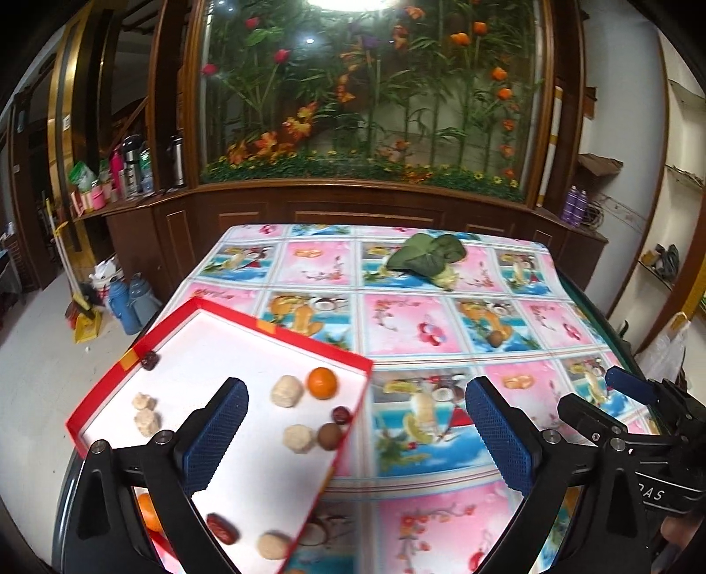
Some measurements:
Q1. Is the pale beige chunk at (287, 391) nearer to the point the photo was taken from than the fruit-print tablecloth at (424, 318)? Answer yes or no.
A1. Yes

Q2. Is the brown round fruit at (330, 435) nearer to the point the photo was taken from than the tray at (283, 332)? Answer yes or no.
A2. Yes

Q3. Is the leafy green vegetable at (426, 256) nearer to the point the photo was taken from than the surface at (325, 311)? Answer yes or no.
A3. No

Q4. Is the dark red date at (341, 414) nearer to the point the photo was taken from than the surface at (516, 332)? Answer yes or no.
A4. Yes

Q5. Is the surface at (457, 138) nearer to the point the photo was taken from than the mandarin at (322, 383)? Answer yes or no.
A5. No

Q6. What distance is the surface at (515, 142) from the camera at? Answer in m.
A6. 1.178 metres

